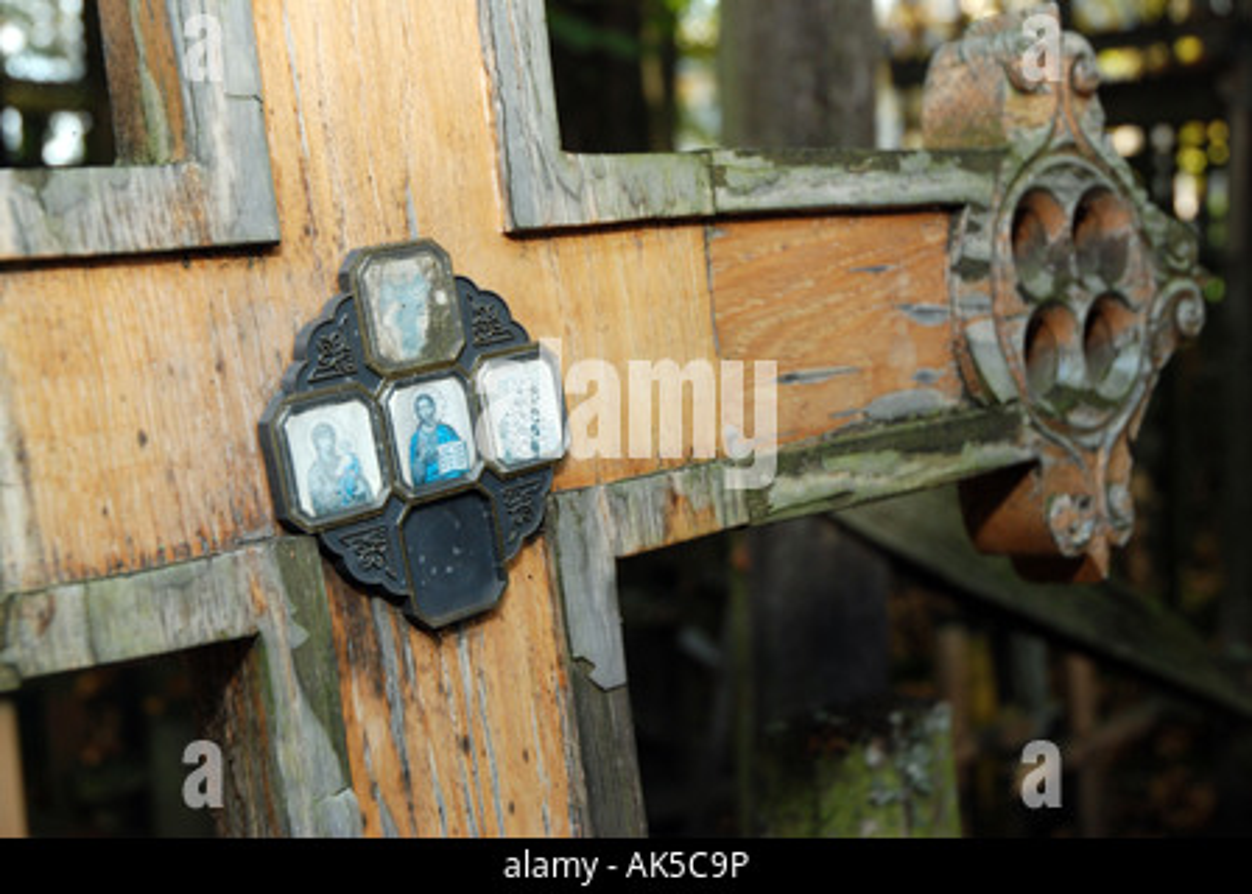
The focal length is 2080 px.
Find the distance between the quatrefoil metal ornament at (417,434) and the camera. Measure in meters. 0.554 meters
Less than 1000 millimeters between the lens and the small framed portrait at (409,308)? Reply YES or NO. YES
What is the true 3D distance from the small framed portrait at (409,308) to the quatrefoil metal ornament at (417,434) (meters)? 0.034 meters
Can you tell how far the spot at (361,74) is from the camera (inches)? 21.7 inches
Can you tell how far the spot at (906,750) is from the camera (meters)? 0.809 meters
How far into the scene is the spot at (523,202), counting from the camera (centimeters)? 57.0 centimeters
